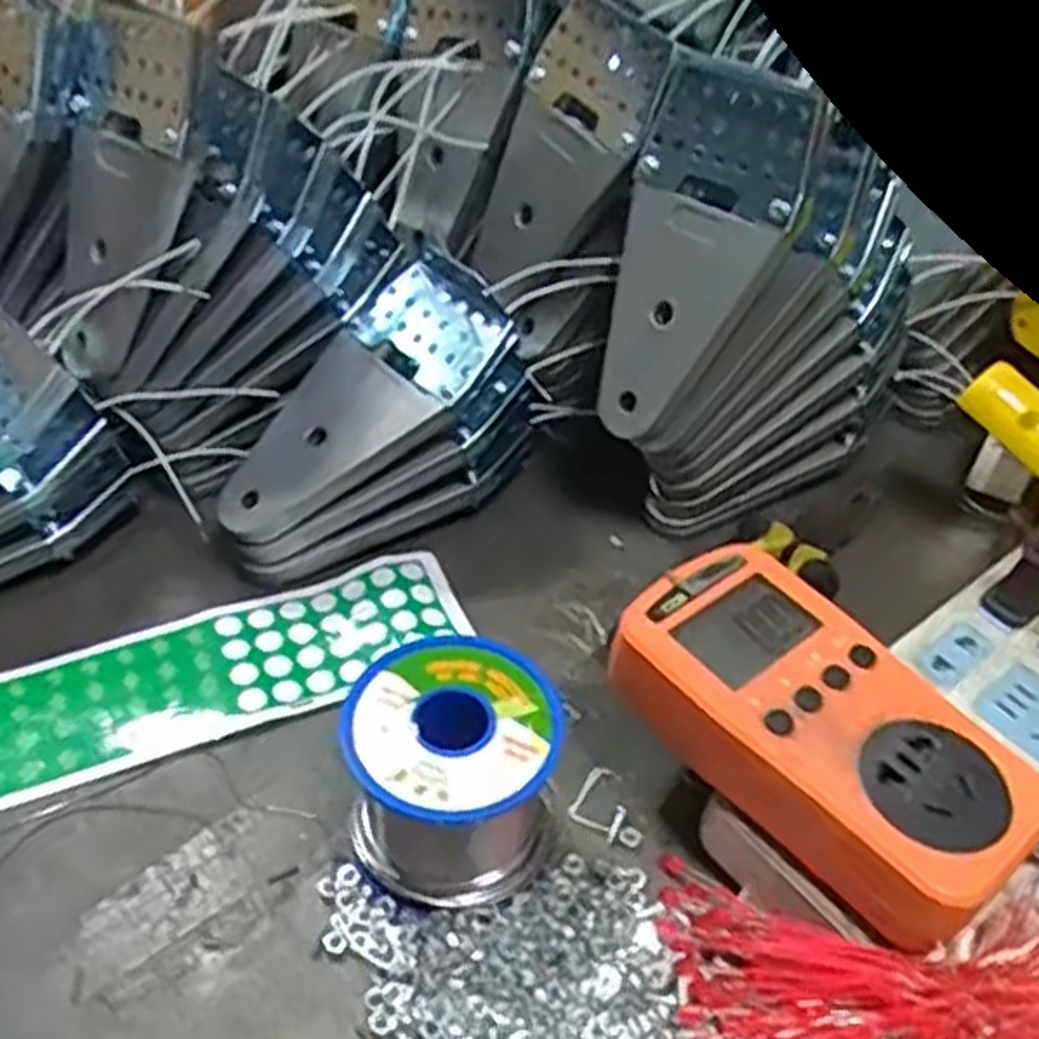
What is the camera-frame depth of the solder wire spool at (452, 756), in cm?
33.6
